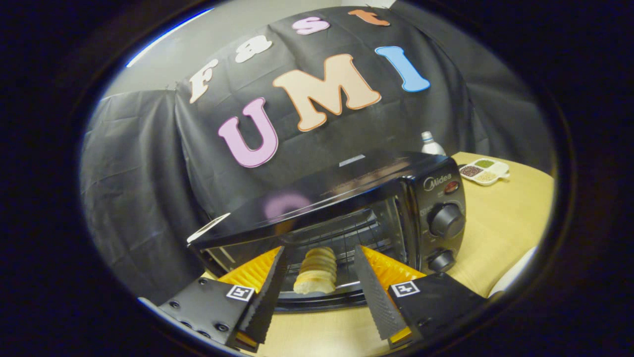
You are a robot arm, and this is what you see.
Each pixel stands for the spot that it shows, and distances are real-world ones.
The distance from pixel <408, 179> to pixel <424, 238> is 6.6 centimeters.
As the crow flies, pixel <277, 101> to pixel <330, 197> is 60.9 centimeters.
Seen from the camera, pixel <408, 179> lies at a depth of 10.4 centimeters.
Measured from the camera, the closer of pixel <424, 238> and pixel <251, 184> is pixel <424, 238>.
